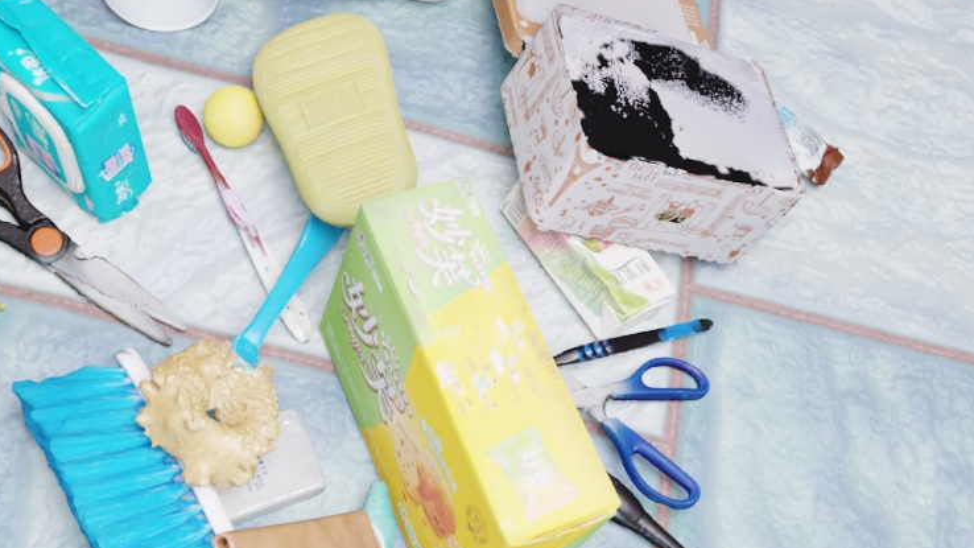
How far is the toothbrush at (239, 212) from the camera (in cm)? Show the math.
Opposite edges: (177, 105), (308, 341)
True size parallel to the image plane ~ 17.7 cm
Size in pixels = sqrt((308 - 177)**2 + (341 - 105)**2) = 270 px
Focal length ~ 1210 px
Depth = focal length * true size / size in pixels = 1210 * 17.7 / 270 = 79.3 cm
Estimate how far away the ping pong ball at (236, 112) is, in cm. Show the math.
Opposite edges: (233, 85), (233, 148)
True size parallel to the image plane ~ 4.2 cm
Size in pixels = 148 - 85 = 63 px
Depth = focal length * true size / size in pixels = 1210 * 4.2 / 63 = 80.7 cm
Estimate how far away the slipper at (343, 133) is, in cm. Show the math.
Opposite edges: (276, 34), (352, 225)
True size parallel to the image plane ~ 13.5 cm
Size in pixels = sqrt((352 - 276)**2 + (225 - 34)**2) = 206 px
Depth = focal length * true size / size in pixels = 1210 * 13.5 / 206 = 79.3 cm
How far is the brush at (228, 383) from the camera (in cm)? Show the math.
Opposite edges: (141, 427), (343, 230)
True size parallel to the image plane ~ 16.8 cm
Size in pixels = sqrt((343 - 141)**2 + (427 - 230)**2) = 282 px
Depth = focal length * true size / size in pixels = 1210 * 16.8 / 282 = 72.1 cm
